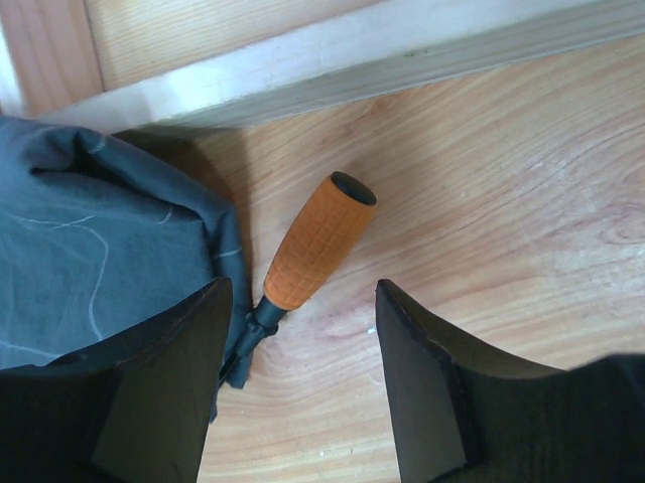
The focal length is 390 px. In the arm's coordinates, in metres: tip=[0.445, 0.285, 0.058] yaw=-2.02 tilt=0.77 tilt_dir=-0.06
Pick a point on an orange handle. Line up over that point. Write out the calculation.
Orange handle: pixel (317, 242)
Where the gripper would land: (319, 278)
Error right in the picture ≈ 0.002 m
Error up in the picture ≈ 0.017 m
Picture right, in the arm's axes = (cos(yaw), sin(yaw)) = (cos(-2.02), sin(-2.02)) = (-0.434, -0.901)
Picture up, in the arm's axes = (-sin(yaw), cos(yaw)) = (0.901, -0.434)
Move = error right × picture right + error up × picture up = 0.002 × (-0.434, -0.901) + 0.017 × (0.901, -0.434) = (0.014, -0.009) m
Target = tip + move = (0.445, 0.285) + (0.014, -0.009) = (0.459, 0.276) m
Length of the move = √(0.014² + (-0.009)²) = 0.017 m
Lined up to begin with (within 0.02 m)? 0.017 < 0.02, so yes
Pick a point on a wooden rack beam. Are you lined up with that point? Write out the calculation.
Wooden rack beam: pixel (353, 60)
Where the gripper would land: (319, 278)
Error right in the picture ≈ 0.023 m
Error up in the picture ≈ 0.077 m
Picture right, in the arm's axes = (cos(yaw), sin(yaw)) = (cos(-2.02), sin(-2.02)) = (-0.434, -0.901)
Picture up, in the arm's axes = (-sin(yaw), cos(yaw)) = (0.901, -0.434)
Move = error right × picture right + error up × picture up = 0.023 × (-0.434, -0.901) + 0.077 × (0.901, -0.434) = (0.059, -0.054) m
Target = tip + move = (0.445, 0.285) + (0.059, -0.054) = (0.504, 0.231) m
Length of the move = √(0.059² + (-0.054)²) = 0.080 m
Lined up (within 0.02 m)? 0.080 ≥ 0.02, so no
